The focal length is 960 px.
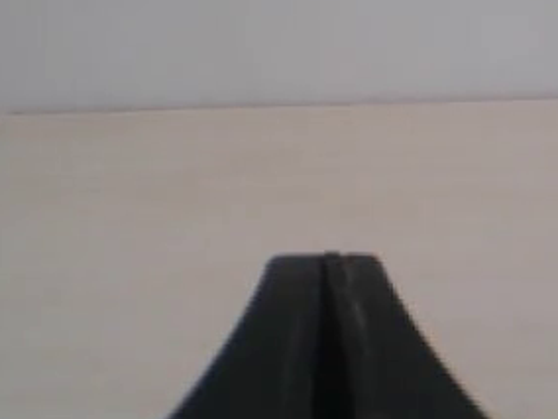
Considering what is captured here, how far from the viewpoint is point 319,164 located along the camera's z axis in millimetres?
634

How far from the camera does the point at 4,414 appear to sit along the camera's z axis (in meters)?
0.463

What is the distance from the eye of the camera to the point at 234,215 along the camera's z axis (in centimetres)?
59.2

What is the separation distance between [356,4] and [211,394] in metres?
0.601

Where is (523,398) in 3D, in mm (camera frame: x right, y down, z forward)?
(106, 81, 434)

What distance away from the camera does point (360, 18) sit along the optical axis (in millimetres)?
669

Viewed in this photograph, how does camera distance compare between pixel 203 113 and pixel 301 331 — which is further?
pixel 203 113

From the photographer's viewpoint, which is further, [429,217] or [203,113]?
[203,113]

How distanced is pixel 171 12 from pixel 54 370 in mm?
296

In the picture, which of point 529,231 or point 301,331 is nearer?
point 301,331

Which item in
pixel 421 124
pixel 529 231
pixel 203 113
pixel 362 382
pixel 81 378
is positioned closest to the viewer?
pixel 362 382

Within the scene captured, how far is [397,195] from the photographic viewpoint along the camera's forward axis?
0.589m

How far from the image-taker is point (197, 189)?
2.043 ft

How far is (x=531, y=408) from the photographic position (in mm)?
427

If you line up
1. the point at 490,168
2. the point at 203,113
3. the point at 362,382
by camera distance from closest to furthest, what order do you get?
1. the point at 362,382
2. the point at 490,168
3. the point at 203,113

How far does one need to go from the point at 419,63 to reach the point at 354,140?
0.080m

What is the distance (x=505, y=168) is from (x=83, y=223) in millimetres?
263

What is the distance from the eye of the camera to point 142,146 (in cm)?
68.4

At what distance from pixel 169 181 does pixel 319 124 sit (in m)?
0.118

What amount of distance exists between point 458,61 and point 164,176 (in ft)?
0.732

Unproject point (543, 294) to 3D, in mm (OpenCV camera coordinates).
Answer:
(133, 42, 494)

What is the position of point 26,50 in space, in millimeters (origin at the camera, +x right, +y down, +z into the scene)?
(-188, -118, 721)

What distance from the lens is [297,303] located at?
0.338ft
